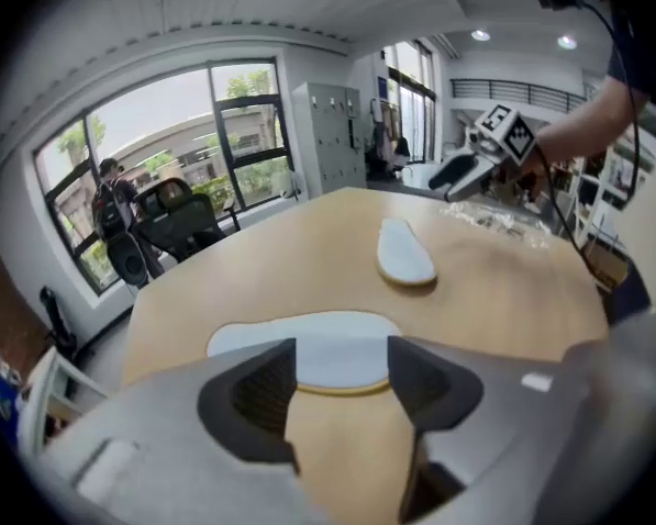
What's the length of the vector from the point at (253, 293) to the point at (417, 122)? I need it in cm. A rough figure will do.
605 centimeters
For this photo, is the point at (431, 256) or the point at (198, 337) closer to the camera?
the point at (198, 337)
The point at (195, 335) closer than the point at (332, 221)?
yes
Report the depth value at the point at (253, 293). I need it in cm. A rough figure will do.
29 centimeters
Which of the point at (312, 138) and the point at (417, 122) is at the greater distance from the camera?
the point at (417, 122)
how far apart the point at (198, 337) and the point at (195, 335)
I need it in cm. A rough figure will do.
1 centimeter
